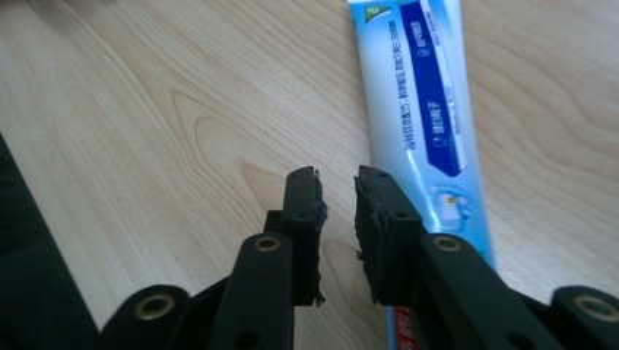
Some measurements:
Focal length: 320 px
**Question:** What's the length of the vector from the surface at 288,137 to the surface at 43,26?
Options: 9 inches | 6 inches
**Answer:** 9 inches

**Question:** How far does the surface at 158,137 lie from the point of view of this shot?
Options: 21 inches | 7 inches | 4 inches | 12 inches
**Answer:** 7 inches

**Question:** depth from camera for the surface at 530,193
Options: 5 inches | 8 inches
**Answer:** 5 inches

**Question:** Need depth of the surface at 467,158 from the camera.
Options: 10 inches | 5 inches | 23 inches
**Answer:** 5 inches

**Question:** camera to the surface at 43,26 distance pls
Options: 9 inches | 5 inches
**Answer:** 9 inches

